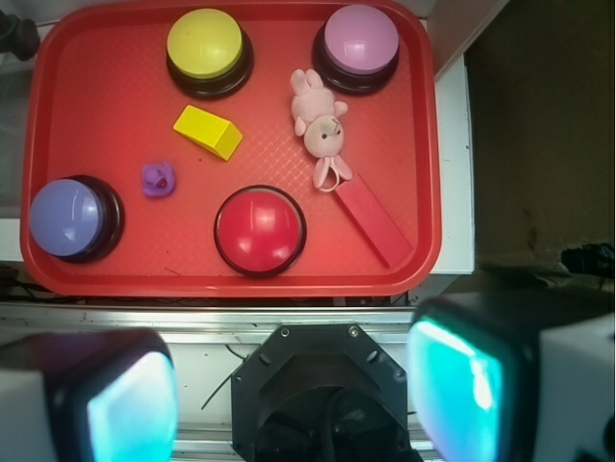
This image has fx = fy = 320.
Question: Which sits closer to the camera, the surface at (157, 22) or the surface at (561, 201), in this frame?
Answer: The surface at (561, 201) is closest.

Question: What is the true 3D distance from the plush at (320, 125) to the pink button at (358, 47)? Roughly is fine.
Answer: I'd say 81 millimeters.

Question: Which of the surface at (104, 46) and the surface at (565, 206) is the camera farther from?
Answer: The surface at (104, 46) is farther.

